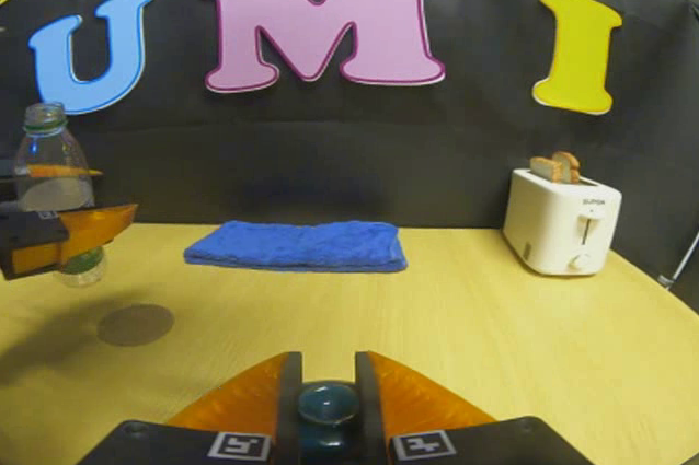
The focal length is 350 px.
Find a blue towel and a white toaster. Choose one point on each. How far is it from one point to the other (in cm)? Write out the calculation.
Blue towel: pixel (351, 246), depth ≈ 57.1 cm
White toaster: pixel (560, 217), depth ≈ 41.3 cm
Gap across the image ≈ 29.4 cm
Depth gap = 57.1 − 41.3 = 15.8 cm
Distance = √(gap across the image² + depth gap²) = √(29.4² + 15.8²) = 33.4 cm
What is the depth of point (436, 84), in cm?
52.0
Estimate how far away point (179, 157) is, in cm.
63.7
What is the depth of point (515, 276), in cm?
47.8
